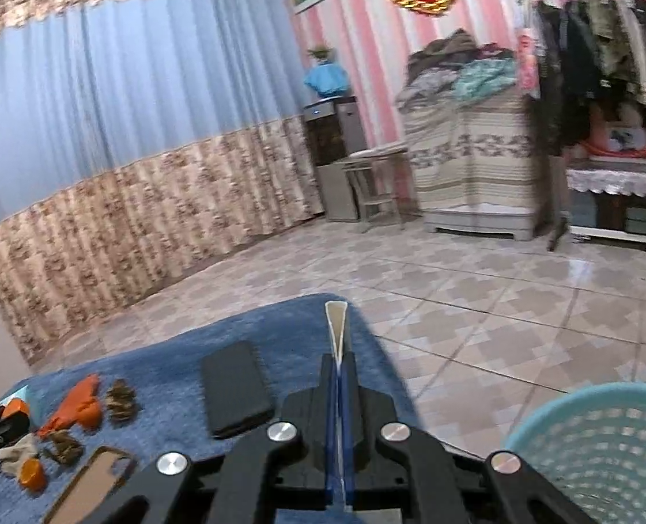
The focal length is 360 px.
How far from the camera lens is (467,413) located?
83.4 centimetres

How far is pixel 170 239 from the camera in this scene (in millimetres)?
2474

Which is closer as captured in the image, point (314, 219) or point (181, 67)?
point (181, 67)

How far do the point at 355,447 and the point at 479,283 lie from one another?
1.544 metres

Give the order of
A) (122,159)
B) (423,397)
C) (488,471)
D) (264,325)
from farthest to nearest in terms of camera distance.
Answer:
(122,159)
(423,397)
(264,325)
(488,471)

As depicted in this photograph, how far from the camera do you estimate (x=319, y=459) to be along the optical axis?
7.3cm

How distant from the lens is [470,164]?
1777 mm

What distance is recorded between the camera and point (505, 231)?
1799 millimetres

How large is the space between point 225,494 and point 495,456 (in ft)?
0.191

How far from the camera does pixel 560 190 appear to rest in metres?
1.667

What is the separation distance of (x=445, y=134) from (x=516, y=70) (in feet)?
1.838

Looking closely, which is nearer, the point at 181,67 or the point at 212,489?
the point at 212,489

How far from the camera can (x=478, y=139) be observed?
1.686 meters

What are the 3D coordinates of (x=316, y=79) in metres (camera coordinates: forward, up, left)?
(2.628, 1.493, 0.067)

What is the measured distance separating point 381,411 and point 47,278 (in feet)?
8.433

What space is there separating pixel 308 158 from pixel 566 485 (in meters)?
3.049

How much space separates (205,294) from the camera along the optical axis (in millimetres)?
2173

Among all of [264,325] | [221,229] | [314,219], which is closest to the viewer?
[264,325]

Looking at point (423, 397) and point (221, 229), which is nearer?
point (423, 397)

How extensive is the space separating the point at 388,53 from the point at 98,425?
2.767 m

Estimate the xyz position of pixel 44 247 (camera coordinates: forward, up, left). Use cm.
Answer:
(181.8, 10.7, 184.9)

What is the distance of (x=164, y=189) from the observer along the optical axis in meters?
2.375

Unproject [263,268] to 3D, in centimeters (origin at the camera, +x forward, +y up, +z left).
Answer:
(235.4, -4.3, 39.6)
